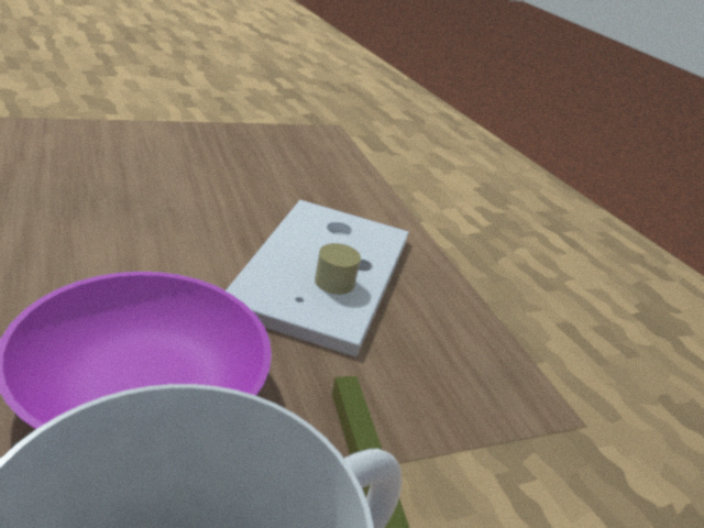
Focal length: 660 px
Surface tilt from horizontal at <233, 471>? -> 88 deg
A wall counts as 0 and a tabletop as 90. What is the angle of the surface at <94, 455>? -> 1 deg
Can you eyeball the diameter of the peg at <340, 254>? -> 2 centimetres
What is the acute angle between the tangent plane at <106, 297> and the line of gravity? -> 37 deg
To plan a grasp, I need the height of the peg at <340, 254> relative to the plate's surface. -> 2 centimetres
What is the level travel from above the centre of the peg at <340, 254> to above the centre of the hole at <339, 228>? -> 6 centimetres
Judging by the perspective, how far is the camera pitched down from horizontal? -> 33 deg
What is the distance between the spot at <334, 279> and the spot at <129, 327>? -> 11 centimetres
